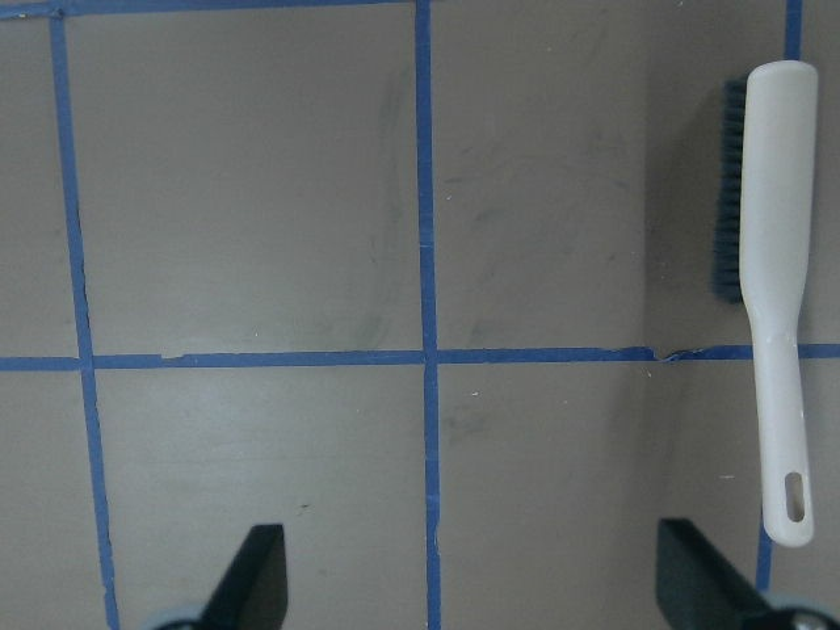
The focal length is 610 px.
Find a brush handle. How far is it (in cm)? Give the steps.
Pixel: (780, 121)
Edge pixels: (774, 539), (779, 62)
Size in pixels = √((779 - 774)² + (539 - 62)²) = 477 px
True size ≈ 27.1 cm
Depth = focal length · true size / size in pixels = 610 · 27.1 / 477 = 34.7 cm
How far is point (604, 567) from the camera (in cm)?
44.4
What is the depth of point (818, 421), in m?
0.424
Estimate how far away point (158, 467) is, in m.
0.444
